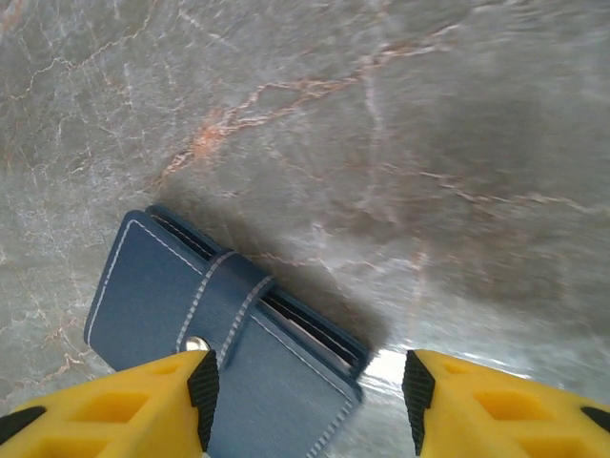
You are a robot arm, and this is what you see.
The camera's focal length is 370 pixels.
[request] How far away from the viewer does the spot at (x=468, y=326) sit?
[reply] 11.3 cm
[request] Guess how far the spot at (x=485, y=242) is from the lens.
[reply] 10.6 cm
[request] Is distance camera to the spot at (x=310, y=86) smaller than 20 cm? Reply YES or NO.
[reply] YES
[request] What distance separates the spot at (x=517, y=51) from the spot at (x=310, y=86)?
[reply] 5.7 cm
